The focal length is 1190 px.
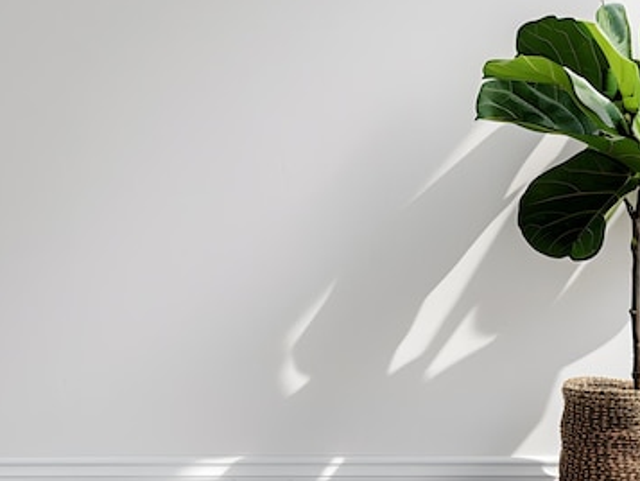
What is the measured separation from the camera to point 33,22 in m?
2.77

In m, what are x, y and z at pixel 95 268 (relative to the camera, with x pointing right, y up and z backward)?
(-0.51, -0.06, -2.75)

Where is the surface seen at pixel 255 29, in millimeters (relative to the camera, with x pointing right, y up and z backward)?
(-147, 483, -2742)

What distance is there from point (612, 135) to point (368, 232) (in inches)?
25.5

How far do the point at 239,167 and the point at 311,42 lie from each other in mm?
331

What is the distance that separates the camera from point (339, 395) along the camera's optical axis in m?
2.71

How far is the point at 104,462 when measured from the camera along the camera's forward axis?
271 cm

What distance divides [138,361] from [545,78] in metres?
1.13

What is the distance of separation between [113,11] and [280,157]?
1.67 feet

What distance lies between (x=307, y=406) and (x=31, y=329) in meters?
0.65

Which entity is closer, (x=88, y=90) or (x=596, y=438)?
(x=596, y=438)

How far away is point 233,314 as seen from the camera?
2.73m

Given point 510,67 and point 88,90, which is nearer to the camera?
point 510,67

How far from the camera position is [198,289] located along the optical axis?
2734mm

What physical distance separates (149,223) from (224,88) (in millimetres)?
352

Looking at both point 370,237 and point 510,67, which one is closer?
point 510,67

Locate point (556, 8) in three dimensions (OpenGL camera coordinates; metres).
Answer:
(0.54, 0.53, -2.69)

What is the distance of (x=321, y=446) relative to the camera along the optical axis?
270cm

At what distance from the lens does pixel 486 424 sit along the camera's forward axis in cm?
268

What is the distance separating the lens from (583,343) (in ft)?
8.77

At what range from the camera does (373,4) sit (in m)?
2.73
